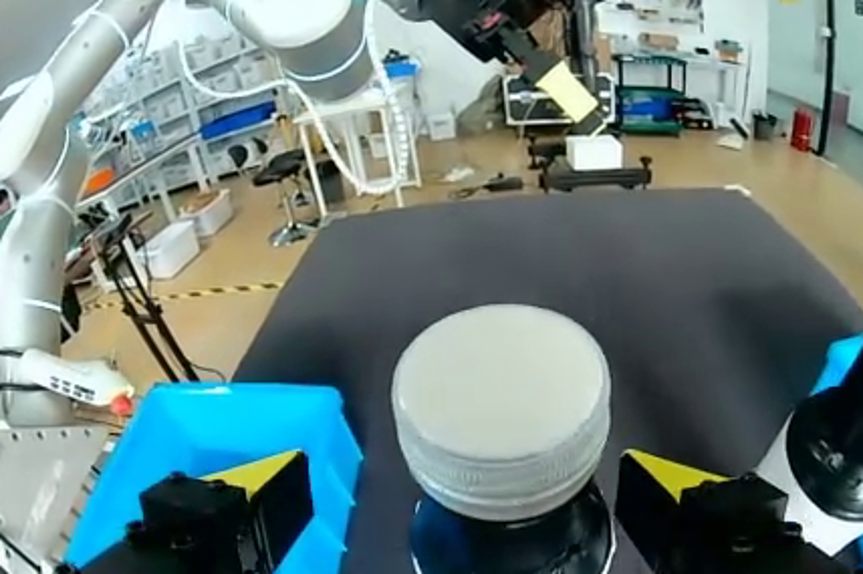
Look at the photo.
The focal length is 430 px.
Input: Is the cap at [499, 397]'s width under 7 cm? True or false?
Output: true
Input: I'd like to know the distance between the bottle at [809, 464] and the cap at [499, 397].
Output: around 12.8 cm
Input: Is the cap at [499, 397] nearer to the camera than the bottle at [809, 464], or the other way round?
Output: the cap
